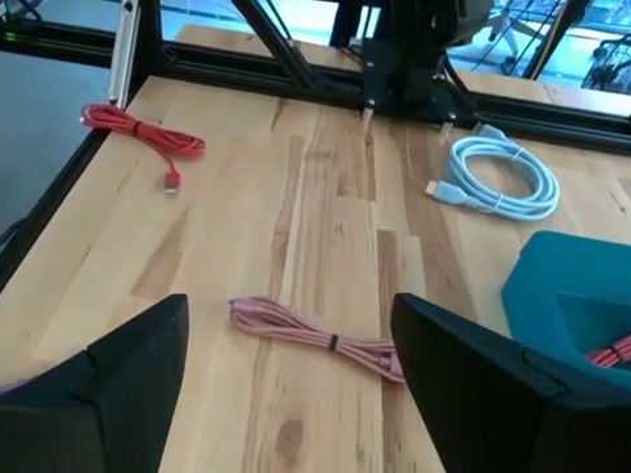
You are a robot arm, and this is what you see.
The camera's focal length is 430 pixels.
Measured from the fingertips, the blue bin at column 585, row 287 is 39.7 centimeters away.
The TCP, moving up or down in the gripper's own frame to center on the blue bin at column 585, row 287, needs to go 12.0 centimeters down.
